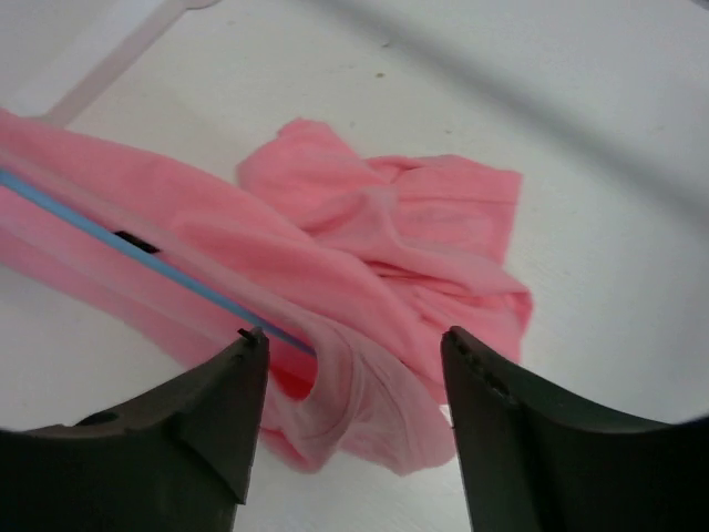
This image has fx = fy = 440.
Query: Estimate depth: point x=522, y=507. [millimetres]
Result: about 78 millimetres
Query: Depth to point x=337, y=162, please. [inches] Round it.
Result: about 12 inches
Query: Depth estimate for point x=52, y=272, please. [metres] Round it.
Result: about 0.28 metres
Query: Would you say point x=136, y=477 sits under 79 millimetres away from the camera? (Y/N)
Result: Y
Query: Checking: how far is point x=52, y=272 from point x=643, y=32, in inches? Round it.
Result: about 19 inches
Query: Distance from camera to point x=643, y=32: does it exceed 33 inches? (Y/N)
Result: N
